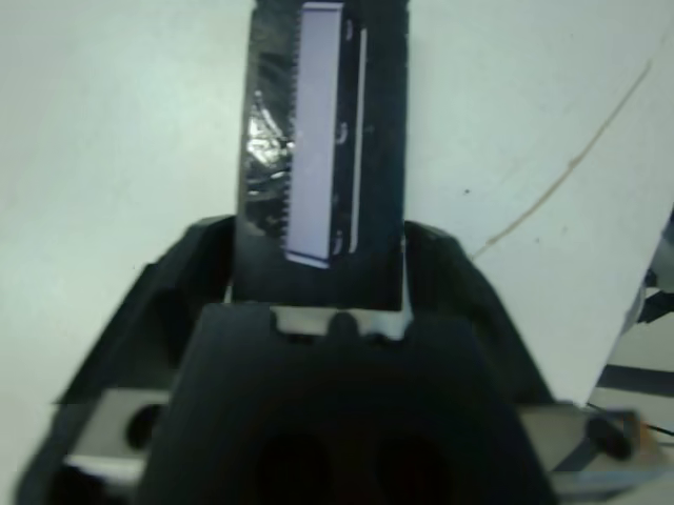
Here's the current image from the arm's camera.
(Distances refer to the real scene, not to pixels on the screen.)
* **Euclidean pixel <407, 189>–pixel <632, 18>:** 175 mm
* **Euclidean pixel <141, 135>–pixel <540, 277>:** 179 mm
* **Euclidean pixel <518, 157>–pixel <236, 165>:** 127 mm
